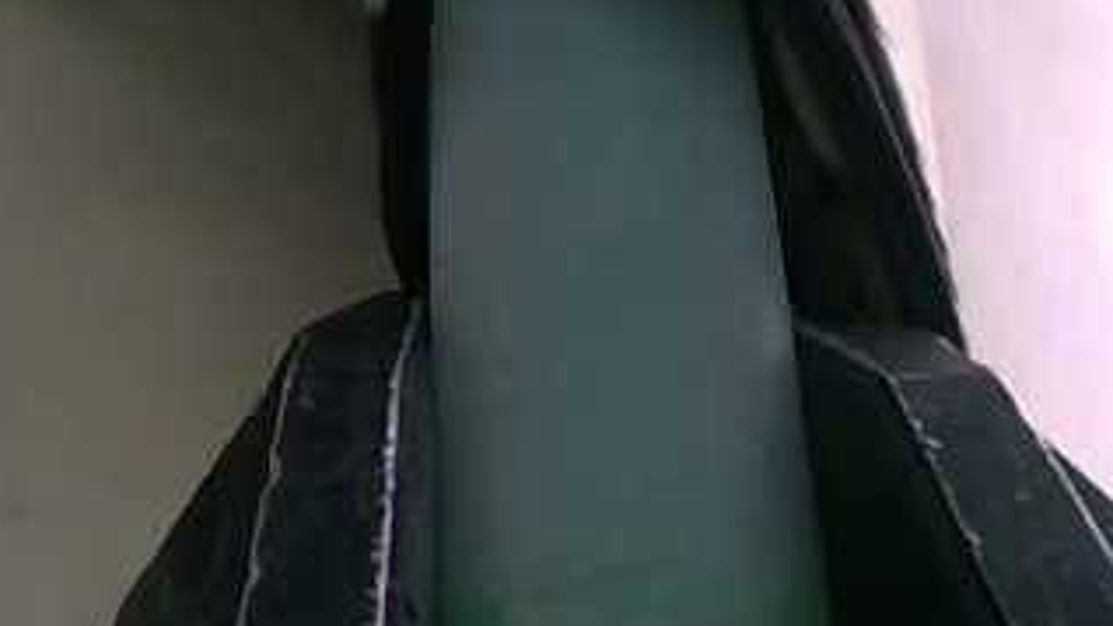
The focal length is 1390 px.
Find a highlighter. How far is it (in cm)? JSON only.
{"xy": [600, 403], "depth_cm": 8.7}
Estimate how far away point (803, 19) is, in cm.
9.6
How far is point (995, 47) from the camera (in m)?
0.276
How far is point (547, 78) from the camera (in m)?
0.098
